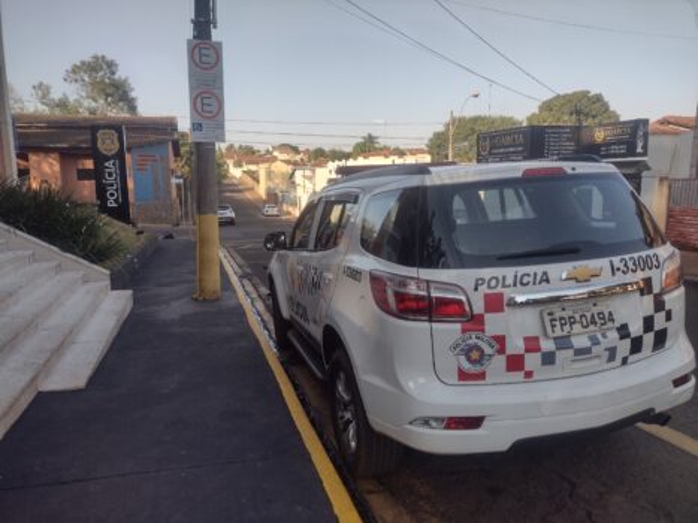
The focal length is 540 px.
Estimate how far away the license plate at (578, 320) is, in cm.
260.5
